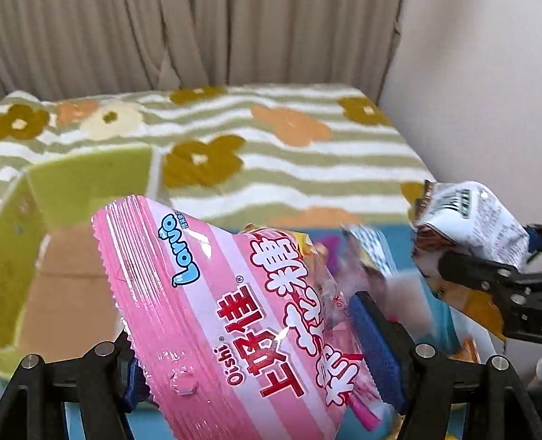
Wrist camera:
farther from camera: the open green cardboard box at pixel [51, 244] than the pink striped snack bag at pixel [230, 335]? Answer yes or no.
Yes
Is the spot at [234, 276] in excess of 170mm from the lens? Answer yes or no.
No
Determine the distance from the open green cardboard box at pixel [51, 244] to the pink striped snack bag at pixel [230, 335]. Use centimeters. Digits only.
46.0
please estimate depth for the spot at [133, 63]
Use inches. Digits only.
44.0
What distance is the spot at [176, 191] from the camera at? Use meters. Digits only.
0.720
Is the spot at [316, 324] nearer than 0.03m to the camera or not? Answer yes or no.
No
